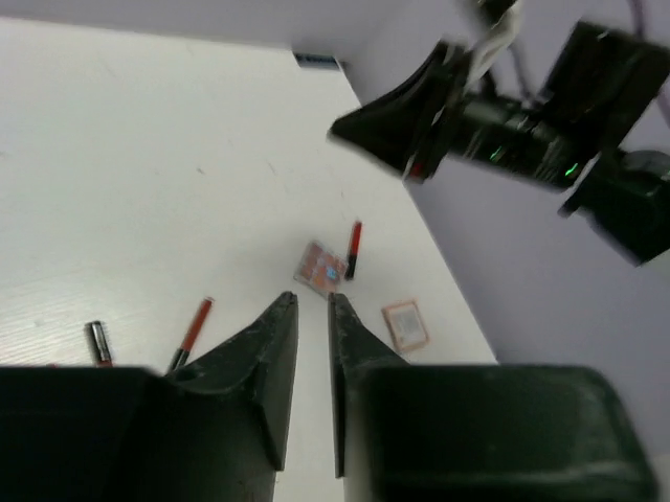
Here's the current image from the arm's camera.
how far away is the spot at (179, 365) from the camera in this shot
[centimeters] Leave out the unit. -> 42
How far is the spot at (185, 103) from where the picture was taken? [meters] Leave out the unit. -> 0.56
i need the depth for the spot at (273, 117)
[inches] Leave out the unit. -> 25
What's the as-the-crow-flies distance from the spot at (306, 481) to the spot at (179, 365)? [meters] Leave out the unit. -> 0.19
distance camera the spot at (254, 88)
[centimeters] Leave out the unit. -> 65
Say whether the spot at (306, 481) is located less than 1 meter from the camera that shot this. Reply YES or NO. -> YES
